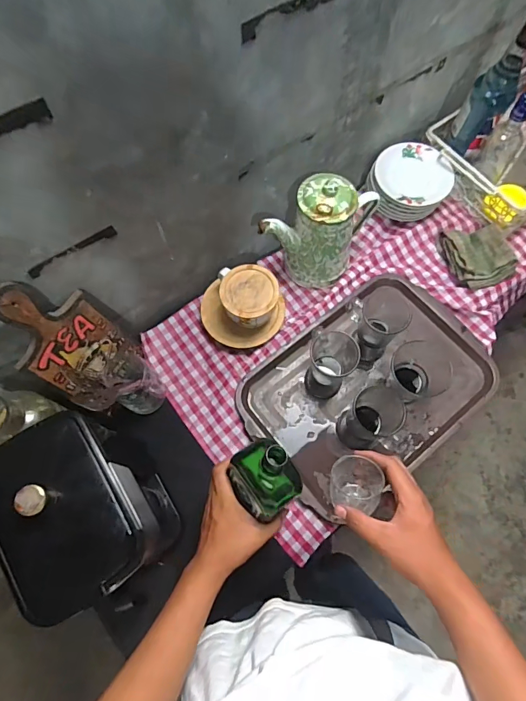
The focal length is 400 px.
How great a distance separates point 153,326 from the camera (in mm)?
780

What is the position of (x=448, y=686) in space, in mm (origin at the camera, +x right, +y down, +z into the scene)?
(160, 290, 346)

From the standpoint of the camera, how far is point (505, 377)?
151.5cm

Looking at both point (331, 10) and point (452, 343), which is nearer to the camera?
point (331, 10)

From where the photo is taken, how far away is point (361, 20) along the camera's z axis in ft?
1.75

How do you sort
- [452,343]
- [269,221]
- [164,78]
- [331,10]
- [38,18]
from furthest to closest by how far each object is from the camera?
1. [452,343]
2. [269,221]
3. [331,10]
4. [164,78]
5. [38,18]

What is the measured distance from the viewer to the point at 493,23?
71.3 centimetres

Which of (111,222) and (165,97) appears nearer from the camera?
(165,97)

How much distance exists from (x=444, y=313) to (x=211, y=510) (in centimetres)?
55.6

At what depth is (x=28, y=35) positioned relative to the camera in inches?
13.01

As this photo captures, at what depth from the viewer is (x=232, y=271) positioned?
2.301ft

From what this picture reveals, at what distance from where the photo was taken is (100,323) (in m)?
0.65

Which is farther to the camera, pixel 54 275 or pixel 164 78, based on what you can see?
pixel 54 275

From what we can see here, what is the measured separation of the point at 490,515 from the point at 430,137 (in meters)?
1.20

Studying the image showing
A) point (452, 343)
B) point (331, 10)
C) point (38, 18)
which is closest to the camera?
point (38, 18)

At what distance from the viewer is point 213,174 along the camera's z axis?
1.948 feet

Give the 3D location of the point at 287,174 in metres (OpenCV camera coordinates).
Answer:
(0.042, -0.303, 0.691)

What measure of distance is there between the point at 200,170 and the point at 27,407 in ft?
1.47

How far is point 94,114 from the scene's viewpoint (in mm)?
422

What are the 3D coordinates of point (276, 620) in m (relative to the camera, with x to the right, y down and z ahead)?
(0.017, 0.326, 0.485)

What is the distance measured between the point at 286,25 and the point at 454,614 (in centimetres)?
64.4

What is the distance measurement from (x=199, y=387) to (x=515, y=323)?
4.664 feet

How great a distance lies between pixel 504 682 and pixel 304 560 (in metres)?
0.35
